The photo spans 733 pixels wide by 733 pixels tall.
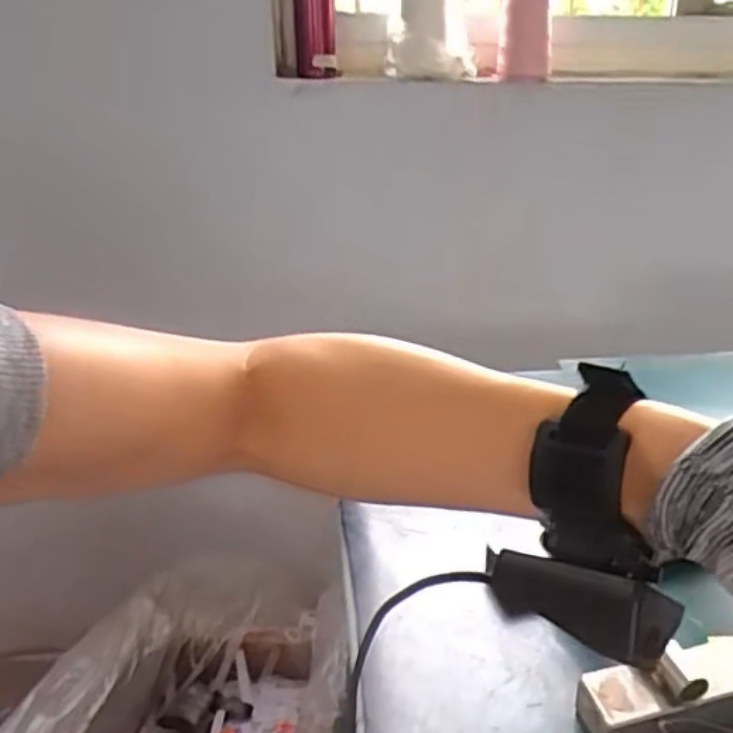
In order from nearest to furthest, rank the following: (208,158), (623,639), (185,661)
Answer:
(623,639), (185,661), (208,158)

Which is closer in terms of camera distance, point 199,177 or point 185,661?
point 185,661

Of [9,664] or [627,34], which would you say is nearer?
[627,34]

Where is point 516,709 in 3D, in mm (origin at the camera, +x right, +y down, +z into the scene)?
(87, 201, 445)

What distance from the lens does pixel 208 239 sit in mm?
1786

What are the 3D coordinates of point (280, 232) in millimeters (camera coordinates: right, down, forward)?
(-176, -278, 1706)

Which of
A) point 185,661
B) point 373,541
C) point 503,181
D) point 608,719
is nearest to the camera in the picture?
point 608,719

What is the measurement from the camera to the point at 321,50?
1068 mm

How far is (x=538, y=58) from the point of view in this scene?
1060mm

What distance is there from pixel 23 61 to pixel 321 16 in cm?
97.7

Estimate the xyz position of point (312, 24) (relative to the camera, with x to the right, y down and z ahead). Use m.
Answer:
(-0.064, -0.429, 1.043)

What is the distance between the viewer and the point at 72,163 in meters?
1.824

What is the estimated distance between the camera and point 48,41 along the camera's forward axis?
1.699 m

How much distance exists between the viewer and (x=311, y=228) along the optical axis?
5.430ft

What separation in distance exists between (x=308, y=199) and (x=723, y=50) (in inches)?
31.66

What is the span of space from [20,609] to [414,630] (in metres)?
1.126

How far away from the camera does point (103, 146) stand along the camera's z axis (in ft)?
5.828

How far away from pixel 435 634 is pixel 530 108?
2.742 ft

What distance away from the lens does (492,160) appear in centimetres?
125.7

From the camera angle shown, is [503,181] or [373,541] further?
[503,181]

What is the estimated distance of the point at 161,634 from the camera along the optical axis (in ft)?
3.189

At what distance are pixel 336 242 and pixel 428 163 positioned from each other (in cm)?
34.3

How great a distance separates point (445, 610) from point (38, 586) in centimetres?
111.1
